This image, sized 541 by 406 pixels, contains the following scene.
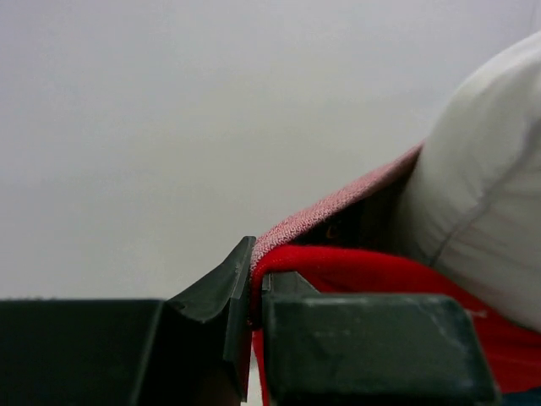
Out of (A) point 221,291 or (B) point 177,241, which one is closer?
(A) point 221,291

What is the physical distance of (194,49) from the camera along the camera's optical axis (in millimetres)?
535

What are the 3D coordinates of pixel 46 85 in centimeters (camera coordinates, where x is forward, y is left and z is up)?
(48.3, 33.6, 18.0)

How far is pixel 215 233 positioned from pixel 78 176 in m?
0.280

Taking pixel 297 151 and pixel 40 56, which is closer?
pixel 40 56

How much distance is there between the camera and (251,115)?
2.032 ft

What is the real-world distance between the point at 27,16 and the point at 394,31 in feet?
2.036

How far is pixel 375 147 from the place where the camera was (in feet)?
2.515

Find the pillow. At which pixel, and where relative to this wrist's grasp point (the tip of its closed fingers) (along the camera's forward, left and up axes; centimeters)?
[482,204], offset (-1.4, -9.2, 1.8)

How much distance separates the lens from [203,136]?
0.604 m

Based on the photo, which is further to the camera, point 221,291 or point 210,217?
point 210,217

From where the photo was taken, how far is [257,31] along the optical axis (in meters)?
0.559

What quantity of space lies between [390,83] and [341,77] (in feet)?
0.416

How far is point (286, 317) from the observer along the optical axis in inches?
1.31

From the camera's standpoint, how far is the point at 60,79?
486 millimetres

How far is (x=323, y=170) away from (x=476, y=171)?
23.98 inches

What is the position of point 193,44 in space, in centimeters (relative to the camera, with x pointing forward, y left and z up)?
(53.1, 12.9, 26.4)

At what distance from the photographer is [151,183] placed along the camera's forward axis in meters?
0.608
